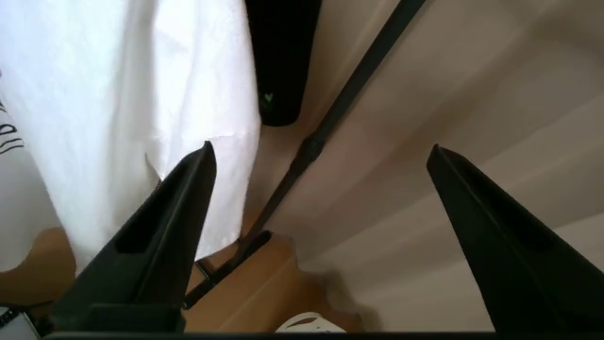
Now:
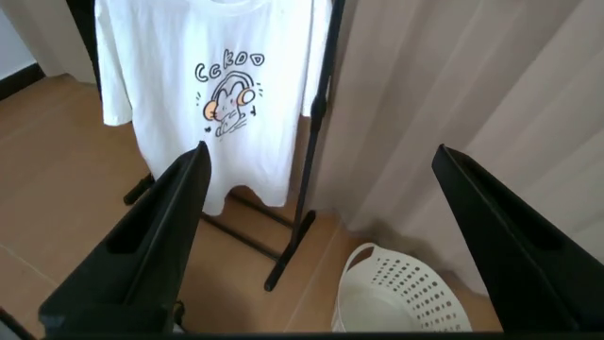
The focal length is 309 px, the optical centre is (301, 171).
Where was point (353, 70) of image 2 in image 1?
[372, 111]
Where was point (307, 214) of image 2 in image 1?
[261, 234]
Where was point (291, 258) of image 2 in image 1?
[224, 278]
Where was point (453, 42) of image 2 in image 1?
[513, 135]
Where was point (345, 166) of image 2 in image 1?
[321, 206]
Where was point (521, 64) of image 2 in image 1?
[587, 200]
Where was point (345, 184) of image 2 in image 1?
[314, 222]
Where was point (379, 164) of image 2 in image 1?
[359, 222]
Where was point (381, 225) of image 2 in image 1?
[338, 279]
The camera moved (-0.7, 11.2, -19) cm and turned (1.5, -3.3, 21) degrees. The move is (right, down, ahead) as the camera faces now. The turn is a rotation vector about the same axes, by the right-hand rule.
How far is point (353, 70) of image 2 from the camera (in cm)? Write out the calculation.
Same point in image 1: (372, 111)
Lens distortion: small
Without the rotation = (372, 111) rotated by (-1.5, 3.3, -21) degrees = (365, 94)
Disparity in y = 94 - 70 = 24 px
Pixels from centre = 94 - 171 = -77 px
Depth = (focal length * move down - pixels from centre * move ahead) / disparity = (309 * 11.2 - (-77) * (-19)) / 24 = (3460.8 - 1463) / 24 = 1997.8 / 24 = 83.2 cm
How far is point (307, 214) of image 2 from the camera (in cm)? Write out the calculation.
Same point in image 1: (261, 234)
Lens distortion: small
Without the rotation = (261, 234) rotated by (-1.5, 3.3, -21) degrees = (305, 249)
Disparity in y = 249 - 214 = 35 px
Pixels from centre = 249 - 171 = 78 px
Depth = (focal length * move down - pixels from centre * move ahead) / disparity = (309 * 11.2 - 78 * (-19)) / 35 = (3460.8 - (-1482)) / 35 = 4942.8 / 35 = 141.2 cm
